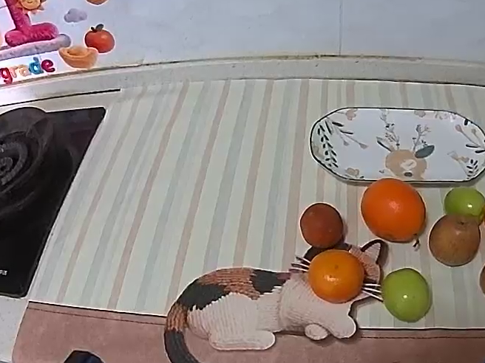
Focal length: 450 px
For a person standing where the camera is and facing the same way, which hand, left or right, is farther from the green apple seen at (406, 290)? Left
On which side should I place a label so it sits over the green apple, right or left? Right
